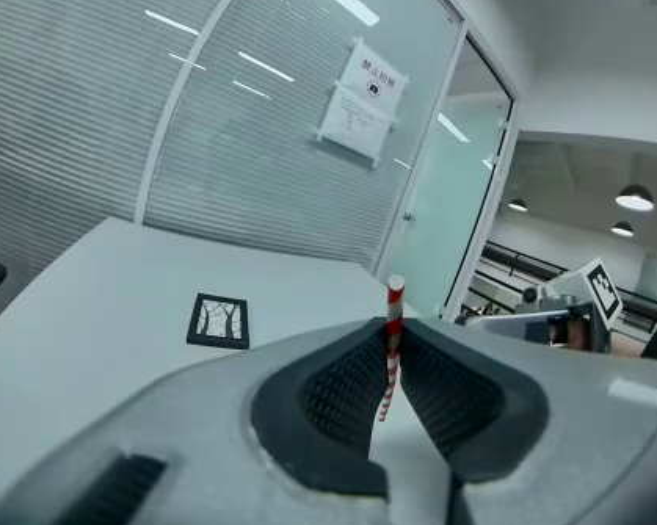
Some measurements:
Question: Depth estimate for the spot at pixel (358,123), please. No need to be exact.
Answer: 90 centimetres.

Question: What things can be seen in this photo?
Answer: There is a red and white striped straw in a gripper, a black-framed picture of trees on a white table, glass panels with a paper notice taped on, a glass door, hanging lamps, and a white piece with a black and white square marker.

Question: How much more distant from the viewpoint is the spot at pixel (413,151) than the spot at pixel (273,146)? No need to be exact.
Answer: 25 centimetres.

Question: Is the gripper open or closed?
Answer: The gripper is closed, with its fingers pinched around something thin.

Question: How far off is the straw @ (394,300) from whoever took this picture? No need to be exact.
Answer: 10 centimetres.

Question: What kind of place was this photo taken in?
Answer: It was taken indoors at a white table, in what looks like an office with glass partitions.

